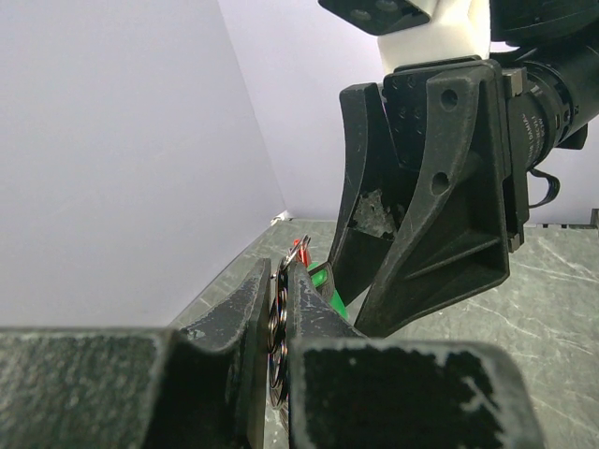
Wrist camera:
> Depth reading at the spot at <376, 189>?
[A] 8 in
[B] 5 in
[A]
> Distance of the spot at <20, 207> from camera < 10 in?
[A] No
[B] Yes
[A]
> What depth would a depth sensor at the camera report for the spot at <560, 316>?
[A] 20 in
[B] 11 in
[A]
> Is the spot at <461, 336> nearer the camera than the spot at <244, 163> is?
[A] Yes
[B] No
[A]
